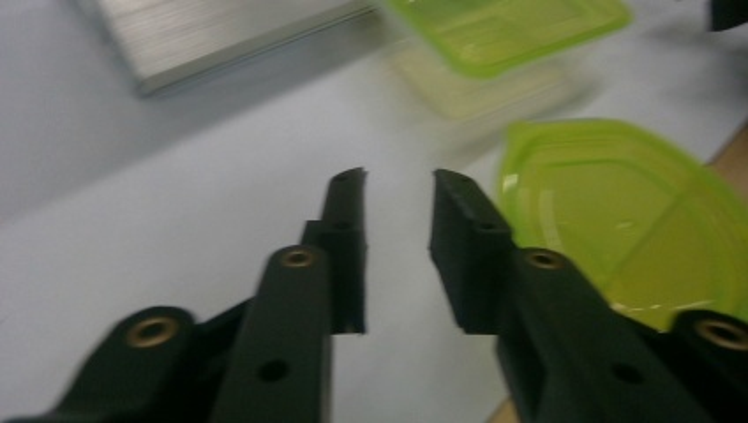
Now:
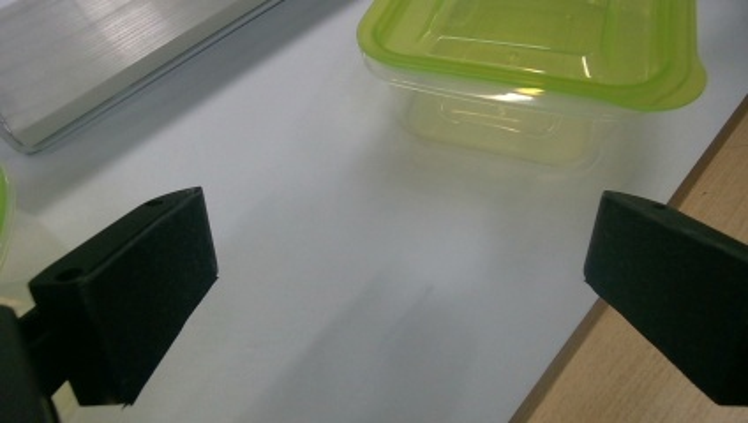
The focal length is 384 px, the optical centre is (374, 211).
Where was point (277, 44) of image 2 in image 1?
[369, 50]
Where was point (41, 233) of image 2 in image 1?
[170, 166]
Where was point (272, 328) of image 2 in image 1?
[379, 275]
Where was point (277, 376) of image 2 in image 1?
[385, 309]
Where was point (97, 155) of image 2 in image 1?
[214, 109]
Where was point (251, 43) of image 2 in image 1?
[346, 43]
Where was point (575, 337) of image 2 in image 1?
hidden
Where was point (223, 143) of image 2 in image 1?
[328, 124]
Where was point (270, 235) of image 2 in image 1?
[373, 206]
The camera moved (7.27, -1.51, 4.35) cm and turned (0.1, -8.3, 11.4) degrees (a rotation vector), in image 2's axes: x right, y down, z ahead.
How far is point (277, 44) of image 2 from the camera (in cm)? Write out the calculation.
Same point in image 1: (369, 50)
Lens distortion: small
Corrected for the turn = (369, 50) rotated by (-0.1, 8.3, -11.4) degrees = (393, 49)
Disparity in x = 393 - 277 = 116 px
Pixels from centre = 393 - 374 = 19 px
Depth = (focal length * move right - pixels from centre * move ahead) / disparity = (384 * 7.27 - 19 * 4.35) / 116 = (2791.68 - 82.65) / 116 = 2709.03 / 116 = 23.4 cm
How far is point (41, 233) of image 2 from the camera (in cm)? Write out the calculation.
Same point in image 1: (170, 166)
Lens distortion: small
Corrected for the turn = (170, 166) rotated by (-0.1, 8.3, -11.4) degrees = (232, 203)
Disparity in x = 232 - 41 = 191 px
Pixels from centre = 232 - 374 = -142 px
Depth = (focal length * move right - pixels from centre * move ahead) / disparity = (384 * 7.27 - (-142) * 4.35) / 191 = (2791.68 - (-617.7)) / 191 = 3409.38 / 191 = 17.9 cm
